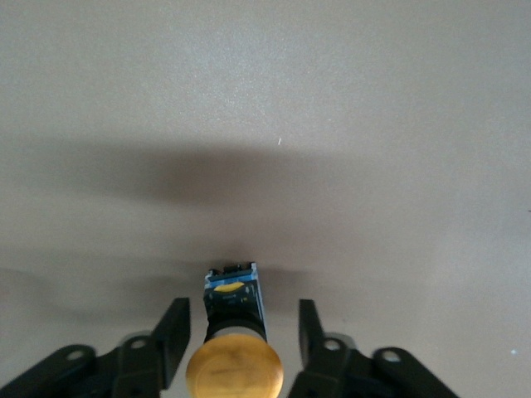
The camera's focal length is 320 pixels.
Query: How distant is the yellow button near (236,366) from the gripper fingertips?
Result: ~0.045 m
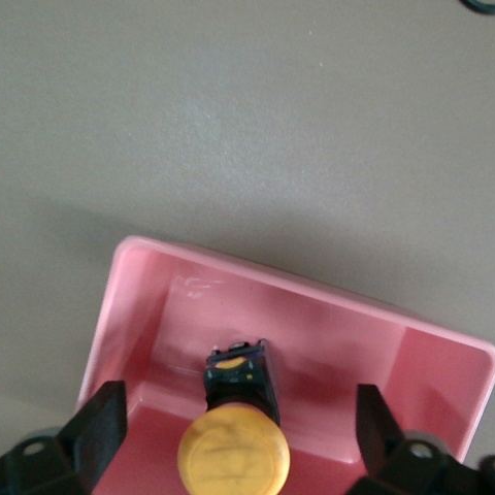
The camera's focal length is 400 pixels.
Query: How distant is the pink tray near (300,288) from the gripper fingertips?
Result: ~0.053 m
